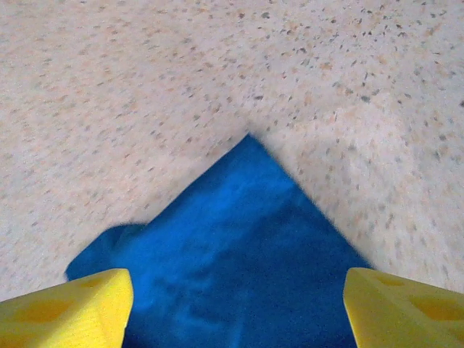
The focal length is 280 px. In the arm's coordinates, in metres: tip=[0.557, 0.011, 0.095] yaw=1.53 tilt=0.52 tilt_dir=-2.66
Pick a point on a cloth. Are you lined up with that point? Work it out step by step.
Cloth: at (241, 266)
Where the gripper would land: (272, 234)
Offset right in the picture ≈ -0.020 m
Offset up in the picture ≈ -0.021 m
Picture right, in the arm's axes = (cos(yaw), sin(yaw)) = (cos(1.53), sin(1.53)) = (0.041, 0.999)
Picture up, in the arm's axes = (-sin(yaw), cos(yaw)) = (-0.999, 0.041)
Move = offset right × picture right + offset up × picture up = -0.020 × (0.041, 0.999) + (-0.021) × (-0.999, 0.041) = (0.020, -0.021) m
Goal = tip + move = (0.557, 0.011) + (0.020, -0.021) = (0.577, -0.010) m
Length of the move = √(0.020² + (-0.021)²) = 0.029 m
Lined up (within 0.02 m)? 0.029 ≥ 0.02, so no
